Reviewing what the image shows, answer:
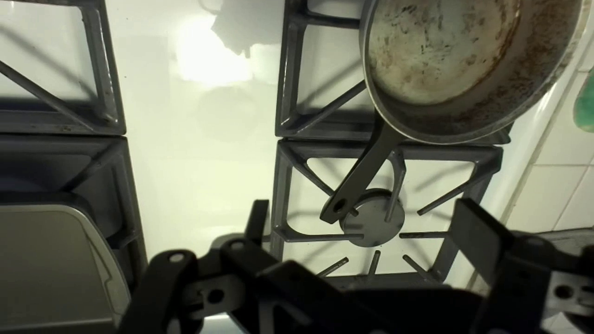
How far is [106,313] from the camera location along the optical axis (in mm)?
381

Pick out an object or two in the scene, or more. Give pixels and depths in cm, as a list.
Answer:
- pot (446,56): 30.1 cm

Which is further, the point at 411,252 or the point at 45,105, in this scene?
the point at 411,252

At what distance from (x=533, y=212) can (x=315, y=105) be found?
33.4 centimetres

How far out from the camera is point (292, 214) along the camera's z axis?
406 millimetres

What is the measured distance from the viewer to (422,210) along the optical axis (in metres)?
0.42

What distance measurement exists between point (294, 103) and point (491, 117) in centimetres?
17.4

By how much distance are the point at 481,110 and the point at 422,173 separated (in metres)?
0.12

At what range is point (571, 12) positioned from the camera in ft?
0.83

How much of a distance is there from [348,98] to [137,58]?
186 mm

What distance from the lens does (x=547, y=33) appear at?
270 mm

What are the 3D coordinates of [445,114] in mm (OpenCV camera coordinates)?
(133, -50, 311)

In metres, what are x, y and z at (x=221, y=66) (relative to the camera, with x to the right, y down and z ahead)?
(-0.070, -0.092, 0.305)

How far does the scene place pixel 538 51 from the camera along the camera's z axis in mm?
277

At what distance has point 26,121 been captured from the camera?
0.965 ft

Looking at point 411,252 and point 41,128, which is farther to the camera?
point 411,252

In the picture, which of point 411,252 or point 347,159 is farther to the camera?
point 411,252

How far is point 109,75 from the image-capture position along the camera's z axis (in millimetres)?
290
